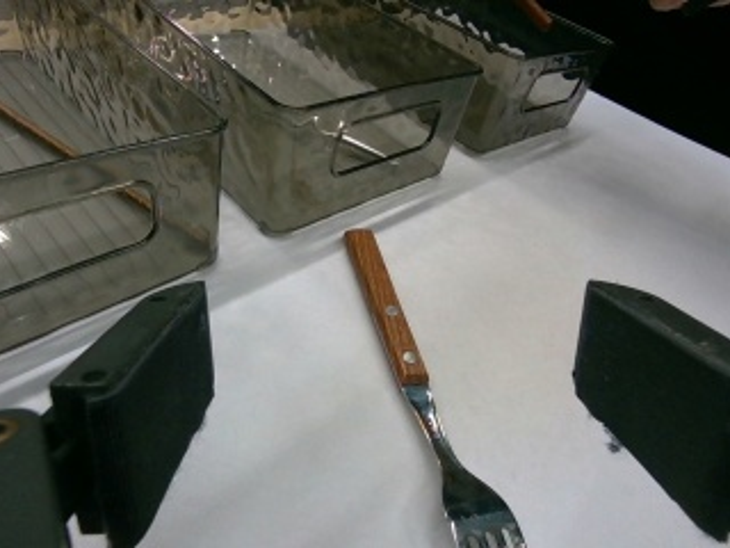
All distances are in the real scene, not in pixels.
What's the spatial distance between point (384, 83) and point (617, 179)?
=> 8.2 inches
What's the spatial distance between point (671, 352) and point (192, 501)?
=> 6.0 inches
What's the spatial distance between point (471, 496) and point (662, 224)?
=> 11.6 inches
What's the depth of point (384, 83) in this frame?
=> 14.3 inches
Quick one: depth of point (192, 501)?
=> 6.5 inches
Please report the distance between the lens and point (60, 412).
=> 2.5 inches
